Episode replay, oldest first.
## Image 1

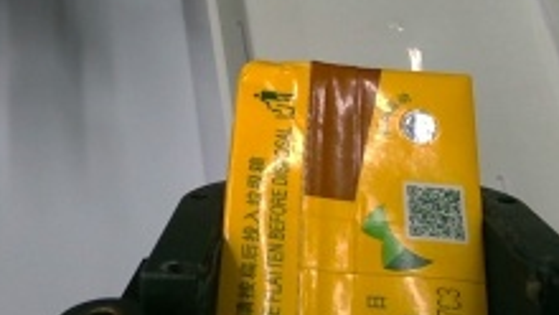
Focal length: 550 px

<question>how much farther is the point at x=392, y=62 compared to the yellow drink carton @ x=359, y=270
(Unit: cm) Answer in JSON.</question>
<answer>{"result_cm": 23.0}</answer>
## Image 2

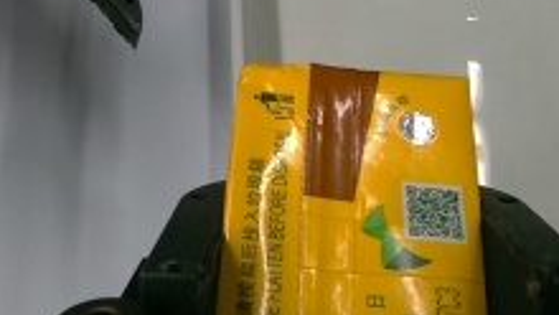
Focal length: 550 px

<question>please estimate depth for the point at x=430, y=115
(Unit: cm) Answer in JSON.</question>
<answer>{"result_cm": 9.1}</answer>
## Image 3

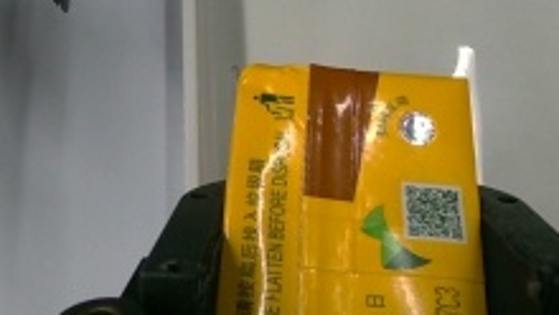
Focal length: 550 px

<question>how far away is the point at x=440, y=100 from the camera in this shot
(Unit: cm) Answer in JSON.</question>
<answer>{"result_cm": 9.2}</answer>
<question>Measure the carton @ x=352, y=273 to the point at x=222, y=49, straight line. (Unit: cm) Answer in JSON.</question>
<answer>{"result_cm": 17.2}</answer>
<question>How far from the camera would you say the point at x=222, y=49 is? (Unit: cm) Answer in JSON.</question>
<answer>{"result_cm": 23.8}</answer>
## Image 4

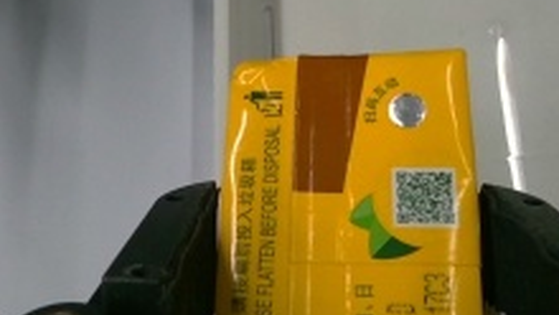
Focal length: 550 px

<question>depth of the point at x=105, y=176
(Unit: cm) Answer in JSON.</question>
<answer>{"result_cm": 21.0}</answer>
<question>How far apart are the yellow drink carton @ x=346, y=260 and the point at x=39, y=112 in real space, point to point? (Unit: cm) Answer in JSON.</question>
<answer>{"result_cm": 17.6}</answer>
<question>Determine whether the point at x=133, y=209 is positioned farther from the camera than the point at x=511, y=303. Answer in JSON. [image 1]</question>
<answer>{"result": true}</answer>
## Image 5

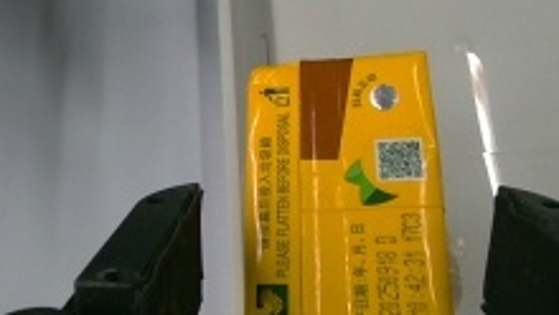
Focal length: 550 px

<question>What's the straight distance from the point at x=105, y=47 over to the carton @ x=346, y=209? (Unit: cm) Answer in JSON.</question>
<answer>{"result_cm": 19.2}</answer>
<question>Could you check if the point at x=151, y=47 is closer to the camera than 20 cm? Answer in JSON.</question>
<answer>{"result": false}</answer>
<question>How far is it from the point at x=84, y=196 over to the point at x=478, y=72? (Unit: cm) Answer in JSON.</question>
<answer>{"result_cm": 17.9}</answer>
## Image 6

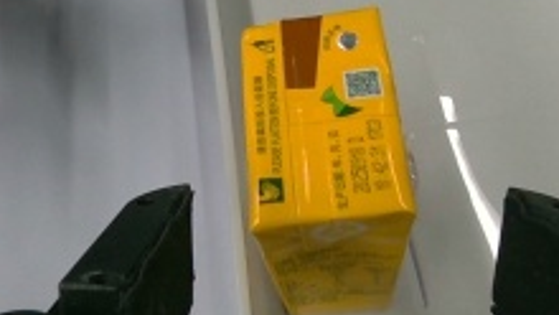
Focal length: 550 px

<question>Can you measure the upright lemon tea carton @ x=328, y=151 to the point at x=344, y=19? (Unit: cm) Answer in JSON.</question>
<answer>{"result_cm": 4.3}</answer>
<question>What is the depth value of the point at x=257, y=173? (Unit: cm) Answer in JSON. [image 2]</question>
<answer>{"result_cm": 8.8}</answer>
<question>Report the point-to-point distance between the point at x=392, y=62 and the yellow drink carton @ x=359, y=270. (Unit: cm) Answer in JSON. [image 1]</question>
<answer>{"result_cm": 24.6}</answer>
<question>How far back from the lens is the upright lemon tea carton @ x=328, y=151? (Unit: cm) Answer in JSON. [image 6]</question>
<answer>{"result_cm": 14.0}</answer>
